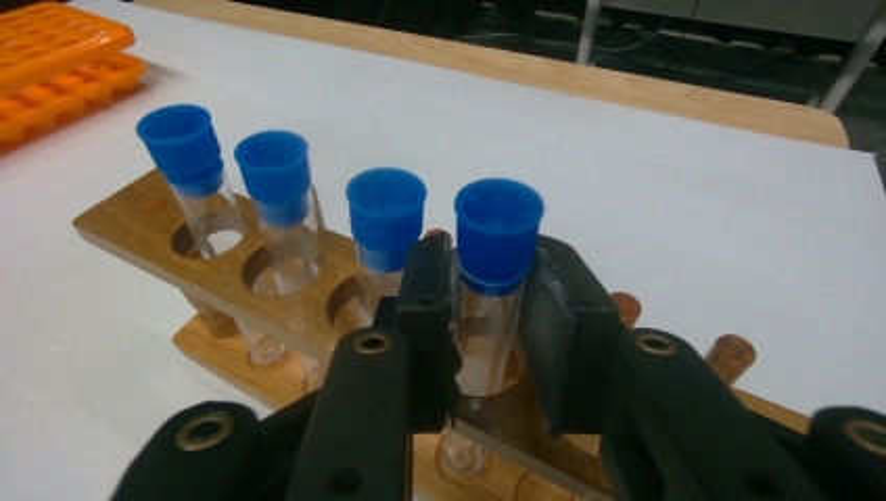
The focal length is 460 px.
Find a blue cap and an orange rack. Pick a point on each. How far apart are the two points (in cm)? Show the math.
Blue cap: at (385, 191), depth ~ 7.9 cm
Orange rack: at (70, 72), depth ~ 34.9 cm
Offset across the image ~ 30.6 cm
Depth offset = 34.9 - 7.9 = 27.0 cm
Straight-line distance = sqrt(offset across the image**2 + depth offset**2) = sqrt(30.6**2 + 27.0**2) = 40.8 cm
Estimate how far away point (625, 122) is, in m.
0.329
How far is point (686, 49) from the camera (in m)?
1.800
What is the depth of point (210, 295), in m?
0.124
